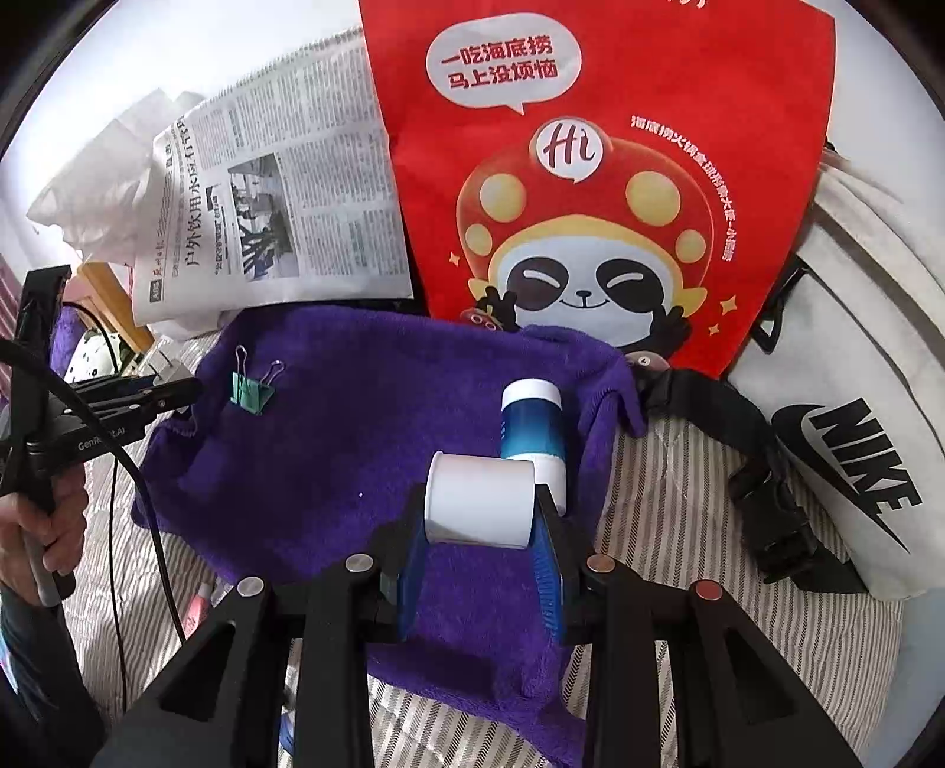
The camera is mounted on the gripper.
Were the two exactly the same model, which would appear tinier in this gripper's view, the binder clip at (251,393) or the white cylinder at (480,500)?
the binder clip
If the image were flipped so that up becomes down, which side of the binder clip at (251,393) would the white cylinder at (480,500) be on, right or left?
right
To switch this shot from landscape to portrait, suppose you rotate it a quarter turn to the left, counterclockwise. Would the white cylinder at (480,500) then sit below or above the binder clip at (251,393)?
above
